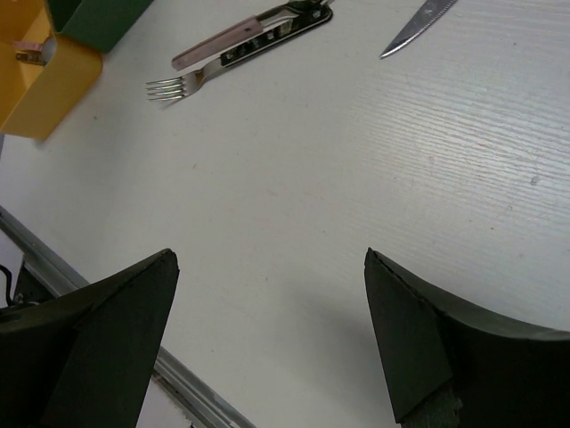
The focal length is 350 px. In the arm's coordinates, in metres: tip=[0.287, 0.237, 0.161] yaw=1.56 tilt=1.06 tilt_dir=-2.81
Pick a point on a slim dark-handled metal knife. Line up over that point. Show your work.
Slim dark-handled metal knife: at (430, 13)
Where the gripper would land: (372, 252)
Gap right in the picture ~ 0.049 m
Gap up in the picture ~ 0.178 m
Picture right, in the arm's axes = (cos(yaw), sin(yaw)) = (cos(1.56), sin(1.56)) = (0.011, 1.000)
Picture up, in the arm's axes = (-sin(yaw), cos(yaw)) = (-1.000, 0.011)
Move = gap right * picture right + gap up * picture up = 0.049 * (0.011, 1.000) + 0.178 * (-1.000, 0.011) = (-0.177, 0.051) m
Target = tip + move = (0.287, 0.237) + (-0.177, 0.051) = (0.110, 0.288) m
Length of the move = sqrt((-0.177)**2 + 0.051**2) = 0.184 m
Lined up already (within 0.02 m)? 0.184 >= 0.02, so no
